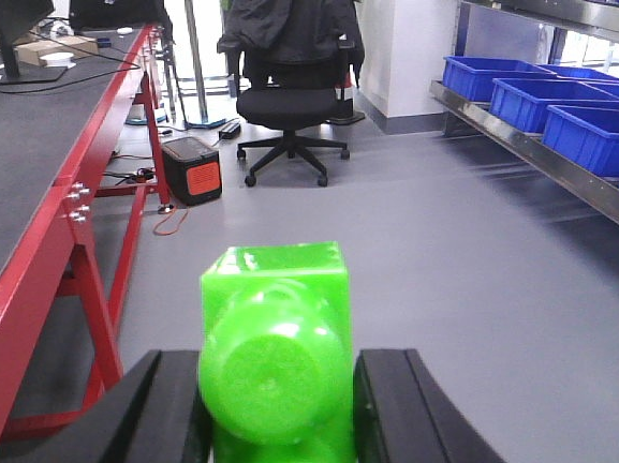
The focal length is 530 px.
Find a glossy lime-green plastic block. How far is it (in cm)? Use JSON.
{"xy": [276, 367], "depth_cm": 9.0}
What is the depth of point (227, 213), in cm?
250.3
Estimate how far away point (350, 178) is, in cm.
276.1
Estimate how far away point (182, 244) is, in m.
2.295
